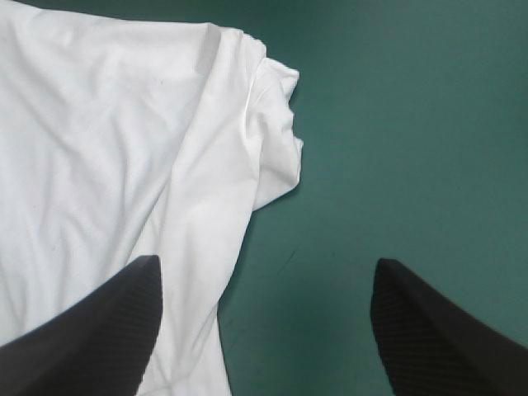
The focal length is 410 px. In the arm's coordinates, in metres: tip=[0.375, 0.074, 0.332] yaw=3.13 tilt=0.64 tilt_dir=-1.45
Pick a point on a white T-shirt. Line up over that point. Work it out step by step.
White T-shirt: pixel (147, 138)
Where the gripper would land: (289, 291)
Offset right in the picture ≈ -0.143 m
Offset up in the picture ≈ 0.146 m
Picture right, in the arm's axes = (cos(yaw), sin(yaw)) = (cos(3.13), sin(3.13)) = (-1.000, 0.012)
Picture up, in the arm's axes = (-sin(yaw), cos(yaw)) = (-0.012, -1.000)
Move = offset right · picture right + offset up · picture up = -0.143 · (-1.000, 0.012) + 0.146 · (-0.012, -1.000) = (0.141, -0.148) m
New position = tip + move = (0.375, 0.074) + (0.141, -0.148) = (0.516, -0.074) m
Distance to move = √(0.141² + (-0.148)²) = 0.204 m
Lined up before moving (within 0.02 m)? 0.204 ≥ 0.02, so no
